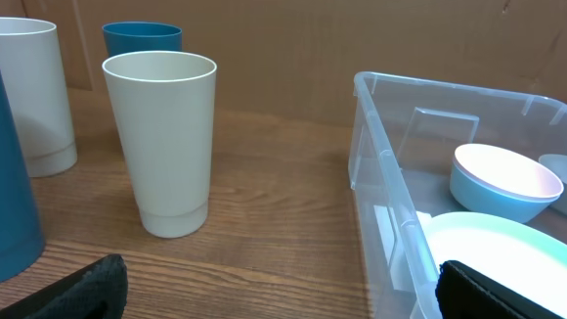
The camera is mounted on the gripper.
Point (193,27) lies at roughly 0.552 m from the camera.
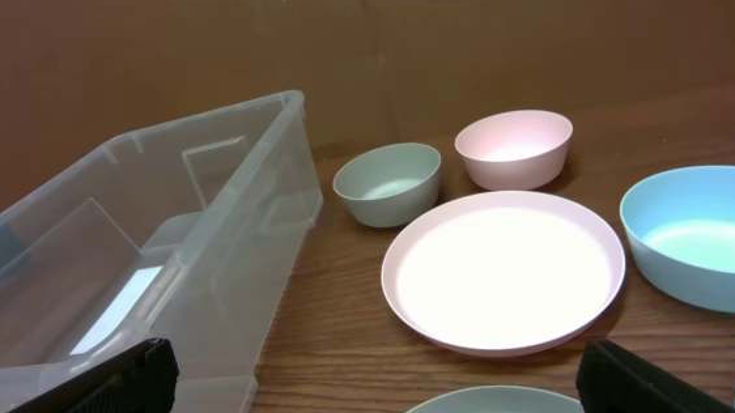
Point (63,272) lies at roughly 0.416 m from the camera.
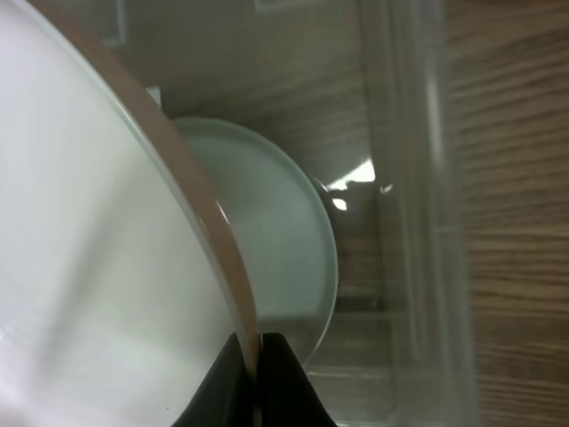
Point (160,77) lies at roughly 0.293 m from the camera.
